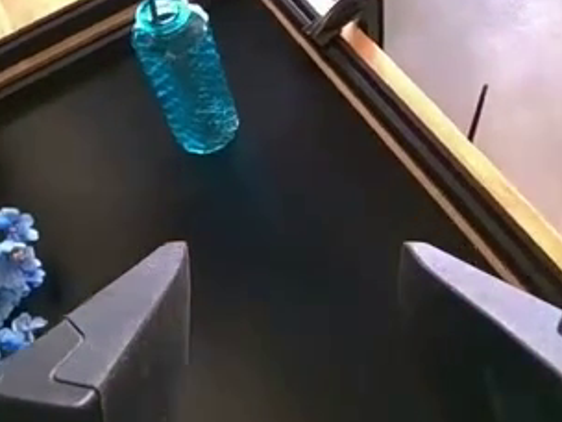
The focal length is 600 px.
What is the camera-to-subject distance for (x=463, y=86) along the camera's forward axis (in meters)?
1.558

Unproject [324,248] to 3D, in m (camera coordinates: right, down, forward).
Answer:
(0.031, 0.027, 0.439)

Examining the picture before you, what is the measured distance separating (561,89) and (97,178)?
4.481 ft

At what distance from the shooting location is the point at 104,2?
56.0 centimetres

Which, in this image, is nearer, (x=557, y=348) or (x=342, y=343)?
(x=557, y=348)

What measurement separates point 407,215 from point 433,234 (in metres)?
0.023

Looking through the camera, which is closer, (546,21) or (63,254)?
(63,254)

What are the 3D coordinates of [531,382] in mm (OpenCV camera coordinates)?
(28, 19, 70)

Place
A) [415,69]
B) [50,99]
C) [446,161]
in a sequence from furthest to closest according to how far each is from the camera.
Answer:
[415,69]
[50,99]
[446,161]

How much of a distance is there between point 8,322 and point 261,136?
0.238 meters

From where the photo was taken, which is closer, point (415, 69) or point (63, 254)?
point (63, 254)

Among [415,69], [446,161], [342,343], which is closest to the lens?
[342,343]

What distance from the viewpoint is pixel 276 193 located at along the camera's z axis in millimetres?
464

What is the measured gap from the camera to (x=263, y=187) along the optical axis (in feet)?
1.536

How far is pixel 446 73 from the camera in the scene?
158.4 centimetres

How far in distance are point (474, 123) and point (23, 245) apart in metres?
1.285

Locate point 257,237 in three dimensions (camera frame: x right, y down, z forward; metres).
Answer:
(-0.018, 0.019, 0.448)

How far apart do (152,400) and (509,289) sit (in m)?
0.051

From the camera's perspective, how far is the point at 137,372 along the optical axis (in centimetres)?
7.0

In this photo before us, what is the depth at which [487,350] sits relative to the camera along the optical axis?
0.259 ft

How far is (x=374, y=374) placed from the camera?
15.55 inches

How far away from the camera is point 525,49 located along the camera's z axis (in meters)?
1.589

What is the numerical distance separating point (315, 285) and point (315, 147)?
0.382 feet
